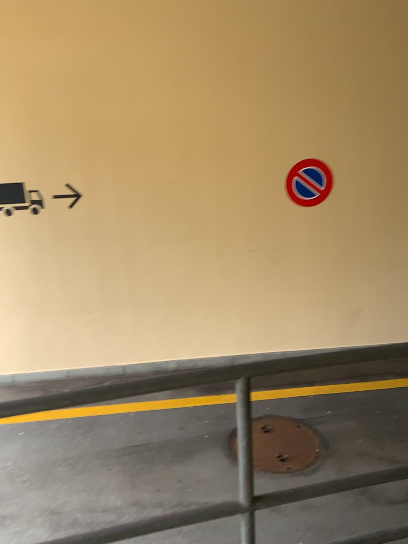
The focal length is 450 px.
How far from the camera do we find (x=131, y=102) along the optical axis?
176 inches

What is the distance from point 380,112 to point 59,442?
443 cm

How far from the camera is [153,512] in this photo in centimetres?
312

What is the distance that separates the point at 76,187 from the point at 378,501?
3.85 metres

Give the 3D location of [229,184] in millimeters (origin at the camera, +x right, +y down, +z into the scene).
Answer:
(277, -851, 4730)

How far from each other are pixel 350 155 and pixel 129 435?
3.53 metres

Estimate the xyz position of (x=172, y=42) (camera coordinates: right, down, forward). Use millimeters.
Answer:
(-299, -2158, 4355)

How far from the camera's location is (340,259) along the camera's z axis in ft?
16.3

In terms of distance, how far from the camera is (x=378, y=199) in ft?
15.8

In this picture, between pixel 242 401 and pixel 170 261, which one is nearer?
pixel 242 401

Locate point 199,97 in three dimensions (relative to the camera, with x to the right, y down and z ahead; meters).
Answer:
(-0.03, -1.68, 4.49)

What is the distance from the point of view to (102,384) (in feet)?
3.86

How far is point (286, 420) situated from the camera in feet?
13.6

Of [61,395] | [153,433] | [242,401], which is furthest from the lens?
[153,433]

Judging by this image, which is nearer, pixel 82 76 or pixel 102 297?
pixel 82 76

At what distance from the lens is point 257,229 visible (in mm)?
4863

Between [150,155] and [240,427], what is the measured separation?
12.0ft

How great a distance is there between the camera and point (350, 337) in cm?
488

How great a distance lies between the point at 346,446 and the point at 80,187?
3.49 metres

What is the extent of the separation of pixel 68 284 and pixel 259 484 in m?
2.83

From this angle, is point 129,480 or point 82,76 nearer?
point 129,480

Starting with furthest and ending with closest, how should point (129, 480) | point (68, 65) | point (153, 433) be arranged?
point (68, 65) > point (153, 433) > point (129, 480)

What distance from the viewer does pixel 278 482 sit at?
3.38m
